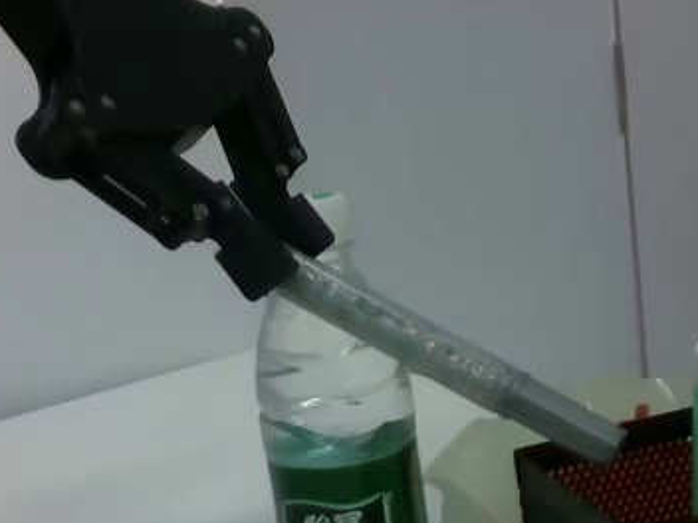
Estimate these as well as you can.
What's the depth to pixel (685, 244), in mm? ~629 millimeters
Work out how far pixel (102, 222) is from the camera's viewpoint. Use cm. ~92.8 centimeters
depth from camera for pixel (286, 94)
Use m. ~0.916 meters
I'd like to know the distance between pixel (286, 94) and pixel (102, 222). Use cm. ~17.2 centimeters
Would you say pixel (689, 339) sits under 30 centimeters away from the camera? no
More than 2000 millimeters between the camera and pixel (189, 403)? no
